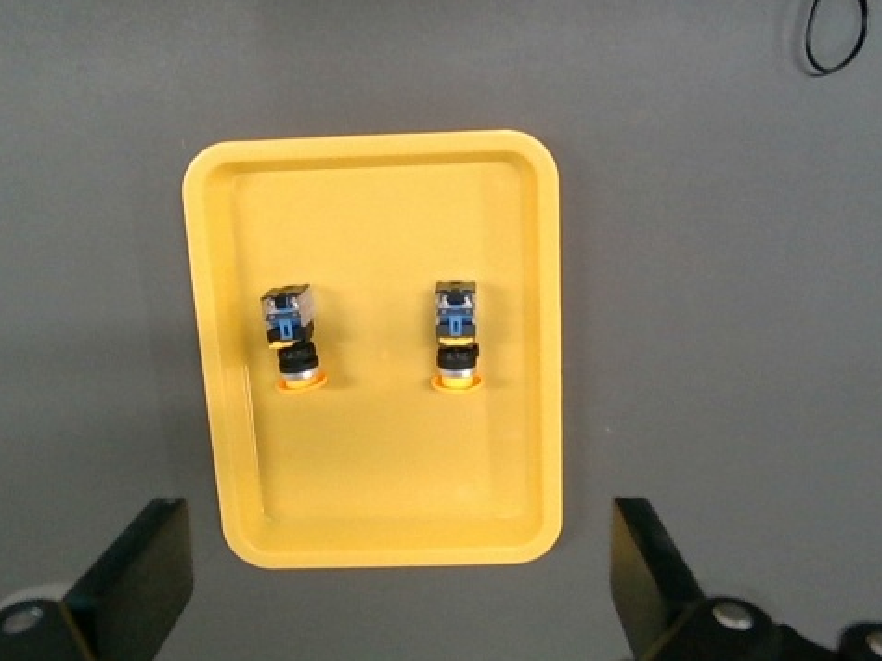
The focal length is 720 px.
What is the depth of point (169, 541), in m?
0.140
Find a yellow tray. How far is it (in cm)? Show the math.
Position in the image: (374, 470)
Endpoints: (370, 137), (379, 566)
Span in pixels = √((379 − 370)² + (566 − 137)²) = 429 px
True span ≈ 33.3 cm
Depth = focal length × true span / span in pixels = 720 × 33.3 / 429 = 55.9 cm
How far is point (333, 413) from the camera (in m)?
0.571
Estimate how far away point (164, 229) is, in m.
0.547
